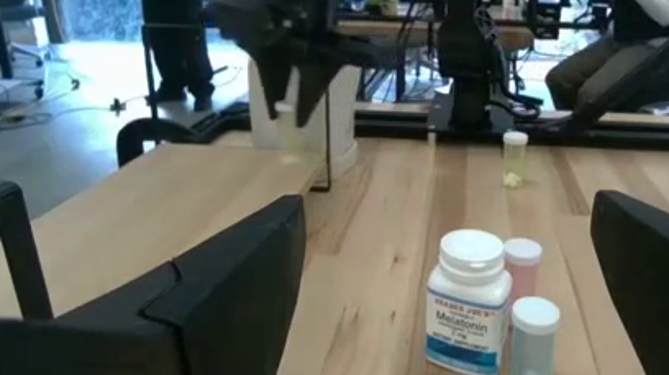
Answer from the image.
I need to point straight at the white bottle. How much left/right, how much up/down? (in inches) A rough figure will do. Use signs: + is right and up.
1, -5
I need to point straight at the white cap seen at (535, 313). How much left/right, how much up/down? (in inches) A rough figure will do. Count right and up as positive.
3, -6
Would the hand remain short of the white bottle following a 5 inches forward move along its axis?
yes
